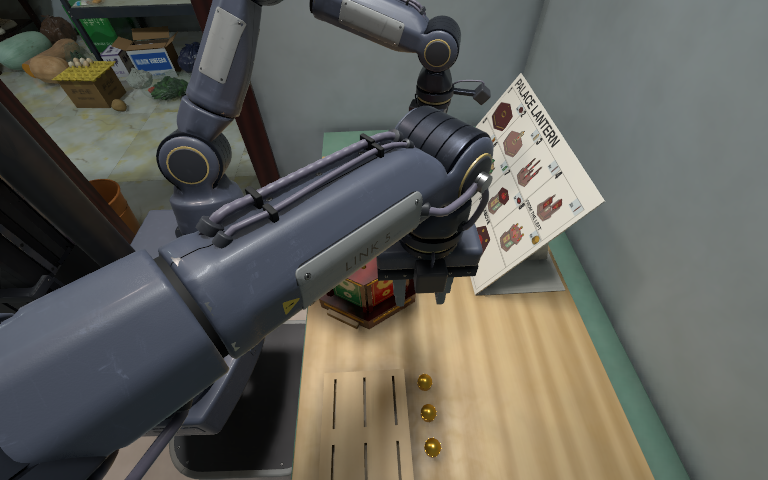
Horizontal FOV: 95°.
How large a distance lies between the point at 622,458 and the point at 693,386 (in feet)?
0.505

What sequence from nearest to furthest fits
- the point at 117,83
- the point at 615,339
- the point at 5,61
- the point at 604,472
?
1. the point at 604,472
2. the point at 615,339
3. the point at 117,83
4. the point at 5,61

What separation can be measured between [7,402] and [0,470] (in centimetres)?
2.1

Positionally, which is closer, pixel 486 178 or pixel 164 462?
pixel 486 178

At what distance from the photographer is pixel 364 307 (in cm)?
65.9

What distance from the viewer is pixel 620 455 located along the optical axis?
549 mm

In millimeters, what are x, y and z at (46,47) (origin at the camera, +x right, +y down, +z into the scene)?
(-3115, -1777, 3236)

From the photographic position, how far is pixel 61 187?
0.457m

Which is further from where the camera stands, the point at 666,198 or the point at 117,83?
the point at 117,83

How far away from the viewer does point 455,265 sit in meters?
0.377

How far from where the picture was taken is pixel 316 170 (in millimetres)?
213

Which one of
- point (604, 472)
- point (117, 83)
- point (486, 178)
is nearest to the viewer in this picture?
point (486, 178)

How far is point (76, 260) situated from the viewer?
0.597 metres

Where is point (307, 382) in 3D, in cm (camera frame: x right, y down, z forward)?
(-13.7, 25.5, 62.7)

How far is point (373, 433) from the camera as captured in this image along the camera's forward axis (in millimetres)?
554

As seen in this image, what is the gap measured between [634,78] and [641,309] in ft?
1.340

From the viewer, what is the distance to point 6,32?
3.270m

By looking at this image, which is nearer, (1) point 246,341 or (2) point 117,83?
(1) point 246,341

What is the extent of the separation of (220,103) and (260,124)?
0.547 meters

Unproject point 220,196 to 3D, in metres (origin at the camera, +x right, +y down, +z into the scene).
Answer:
(-0.314, -0.084, 0.674)

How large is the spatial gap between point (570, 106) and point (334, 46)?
2.068ft

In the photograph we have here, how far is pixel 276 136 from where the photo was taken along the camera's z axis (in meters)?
1.172

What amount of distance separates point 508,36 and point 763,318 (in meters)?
0.862
